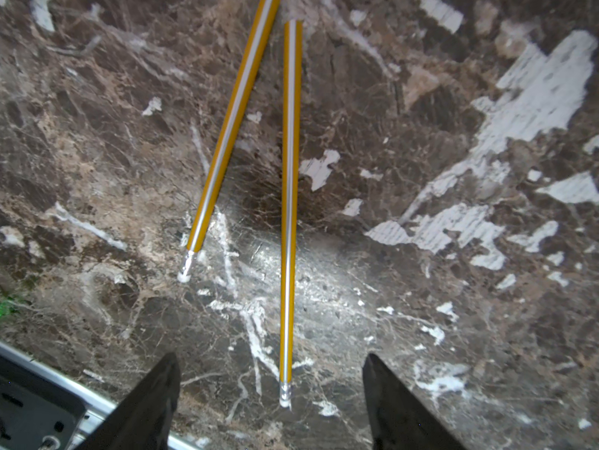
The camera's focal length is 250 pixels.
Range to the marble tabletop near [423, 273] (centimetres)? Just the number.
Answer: 14
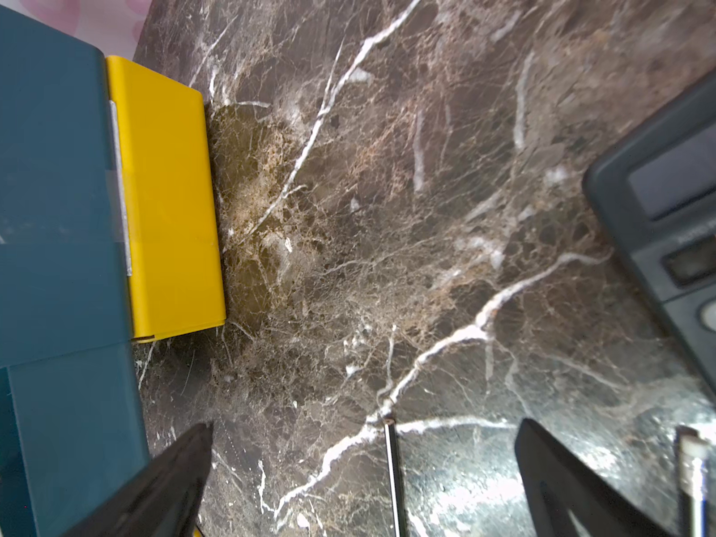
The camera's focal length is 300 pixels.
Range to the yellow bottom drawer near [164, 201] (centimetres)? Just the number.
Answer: 24
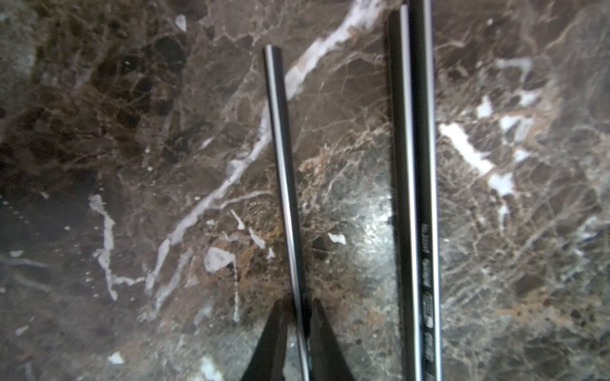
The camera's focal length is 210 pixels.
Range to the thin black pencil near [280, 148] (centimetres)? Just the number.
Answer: 8
